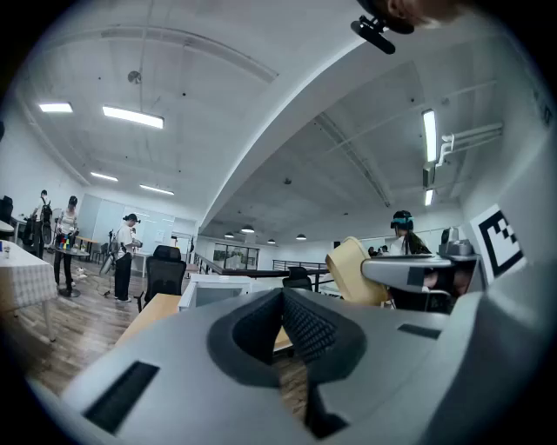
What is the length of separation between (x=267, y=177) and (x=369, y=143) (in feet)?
9.291

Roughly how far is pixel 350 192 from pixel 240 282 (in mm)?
4766

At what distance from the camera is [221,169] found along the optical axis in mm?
3799

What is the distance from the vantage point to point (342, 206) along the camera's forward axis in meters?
5.408

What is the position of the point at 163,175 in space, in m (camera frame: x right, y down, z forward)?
(-4.319, -1.778, 3.854)

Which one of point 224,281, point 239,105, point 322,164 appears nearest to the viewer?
point 224,281

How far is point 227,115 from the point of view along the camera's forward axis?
2086 millimetres

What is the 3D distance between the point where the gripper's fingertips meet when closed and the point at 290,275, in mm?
1619

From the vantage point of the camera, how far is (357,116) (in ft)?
5.582

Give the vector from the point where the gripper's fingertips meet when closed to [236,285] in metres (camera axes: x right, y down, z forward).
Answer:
(-0.262, 0.333, 0.624)

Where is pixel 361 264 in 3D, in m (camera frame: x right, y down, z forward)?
(0.115, 0.059, 0.159)

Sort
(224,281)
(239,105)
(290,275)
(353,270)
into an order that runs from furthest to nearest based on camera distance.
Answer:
1. (239,105)
2. (290,275)
3. (224,281)
4. (353,270)

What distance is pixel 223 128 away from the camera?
2.395 meters

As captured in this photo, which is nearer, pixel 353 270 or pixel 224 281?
pixel 353 270

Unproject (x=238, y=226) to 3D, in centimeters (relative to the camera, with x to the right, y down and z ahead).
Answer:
(-208.6, 22.3, 681.1)

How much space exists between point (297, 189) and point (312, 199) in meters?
0.911

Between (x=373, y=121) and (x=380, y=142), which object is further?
(x=380, y=142)

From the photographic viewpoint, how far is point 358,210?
5.586 meters

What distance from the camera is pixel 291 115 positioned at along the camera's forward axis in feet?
2.618

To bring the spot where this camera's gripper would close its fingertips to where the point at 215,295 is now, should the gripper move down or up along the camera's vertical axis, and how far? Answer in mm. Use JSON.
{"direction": "down", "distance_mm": 471}

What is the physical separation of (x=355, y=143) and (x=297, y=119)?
7.328 feet

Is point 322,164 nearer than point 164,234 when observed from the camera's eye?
Yes

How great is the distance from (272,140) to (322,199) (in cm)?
429.9

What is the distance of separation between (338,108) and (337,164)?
1.612 meters

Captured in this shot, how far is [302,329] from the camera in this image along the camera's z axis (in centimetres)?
7.7

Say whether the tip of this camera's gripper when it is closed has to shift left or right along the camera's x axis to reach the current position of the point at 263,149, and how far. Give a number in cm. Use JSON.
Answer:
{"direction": "left", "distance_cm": 15.0}

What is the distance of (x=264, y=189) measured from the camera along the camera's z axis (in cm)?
450.7
